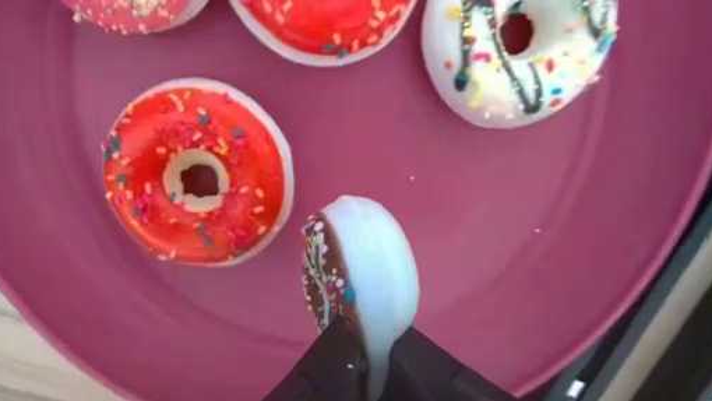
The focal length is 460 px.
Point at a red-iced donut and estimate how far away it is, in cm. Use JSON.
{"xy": [197, 169], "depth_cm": 12.2}
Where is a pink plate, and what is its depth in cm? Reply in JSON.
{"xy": [542, 208], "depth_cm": 13.8}
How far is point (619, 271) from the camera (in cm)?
13.5
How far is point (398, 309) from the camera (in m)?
0.09
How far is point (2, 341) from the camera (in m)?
0.15
